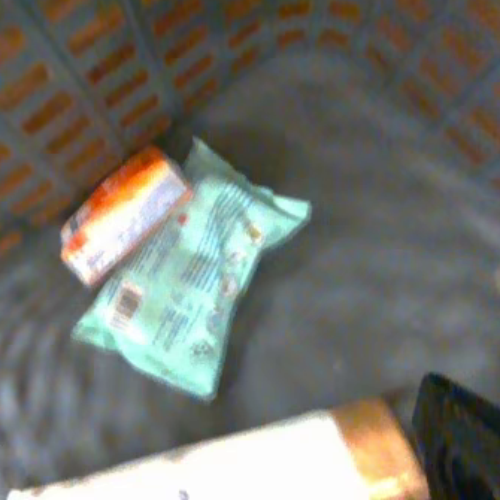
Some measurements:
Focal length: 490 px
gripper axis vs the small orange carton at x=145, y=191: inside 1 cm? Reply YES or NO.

NO

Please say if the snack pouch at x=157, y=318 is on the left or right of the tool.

left

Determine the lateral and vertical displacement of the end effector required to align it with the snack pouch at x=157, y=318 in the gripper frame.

left by 1.7 cm / down by 8.1 cm

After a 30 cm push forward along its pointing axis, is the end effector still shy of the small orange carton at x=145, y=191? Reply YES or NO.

NO

